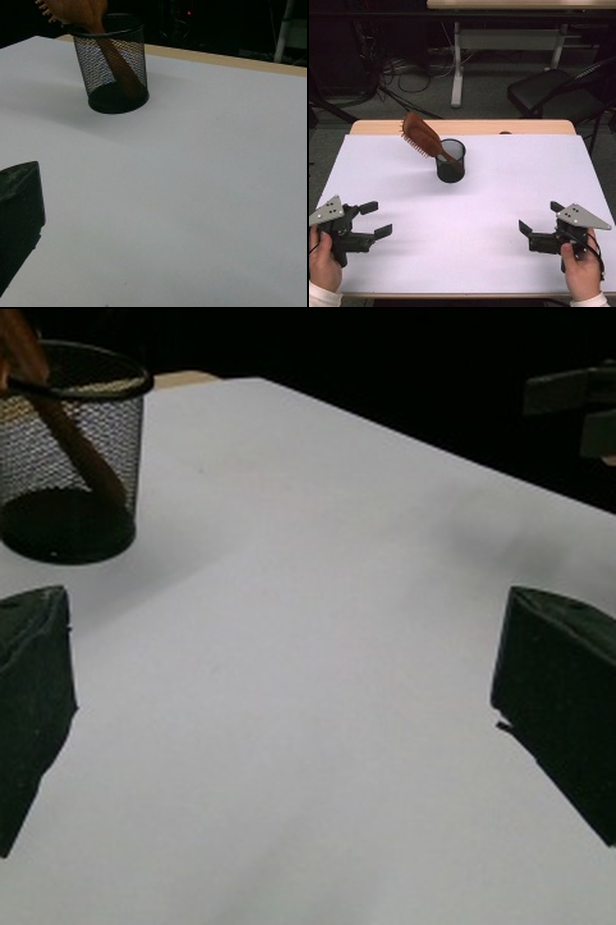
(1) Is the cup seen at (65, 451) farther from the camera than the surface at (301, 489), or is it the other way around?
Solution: The surface at (301, 489)
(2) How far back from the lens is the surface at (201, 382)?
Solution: Approximately 27.2 inches
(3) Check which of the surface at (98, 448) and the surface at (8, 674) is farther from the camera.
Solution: The surface at (98, 448)
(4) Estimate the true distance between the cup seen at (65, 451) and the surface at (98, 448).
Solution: Approximately 0.6 inches
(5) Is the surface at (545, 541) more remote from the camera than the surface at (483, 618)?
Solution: Yep
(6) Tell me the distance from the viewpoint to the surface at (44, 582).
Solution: Approximately 11.3 inches
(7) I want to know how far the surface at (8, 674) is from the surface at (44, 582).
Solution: Approximately 9.4 inches
